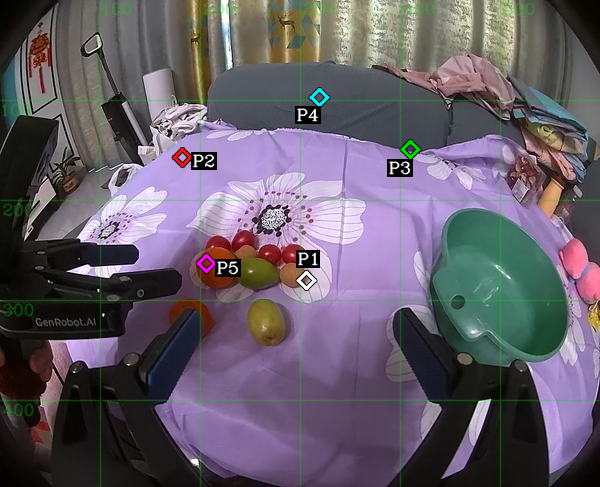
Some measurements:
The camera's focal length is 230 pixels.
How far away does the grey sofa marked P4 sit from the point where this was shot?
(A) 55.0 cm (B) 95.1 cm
A
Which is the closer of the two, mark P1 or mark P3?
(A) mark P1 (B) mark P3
A
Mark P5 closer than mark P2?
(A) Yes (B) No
A
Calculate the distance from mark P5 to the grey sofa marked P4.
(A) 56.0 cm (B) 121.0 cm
A
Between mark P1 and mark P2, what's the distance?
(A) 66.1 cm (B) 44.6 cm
B
